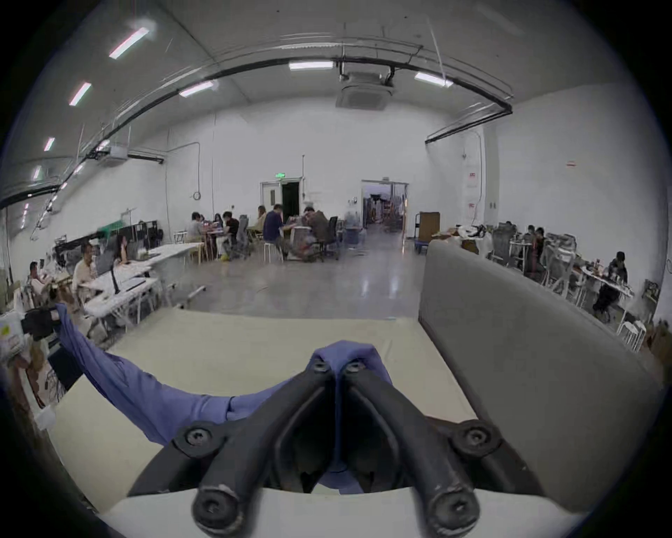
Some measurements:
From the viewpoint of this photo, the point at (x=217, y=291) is 267 cm away.
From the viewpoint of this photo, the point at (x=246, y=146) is 564 cm away.
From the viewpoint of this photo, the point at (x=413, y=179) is 627 cm away.
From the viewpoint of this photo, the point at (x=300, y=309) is 232 cm away.
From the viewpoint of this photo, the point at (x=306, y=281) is 316 cm away.
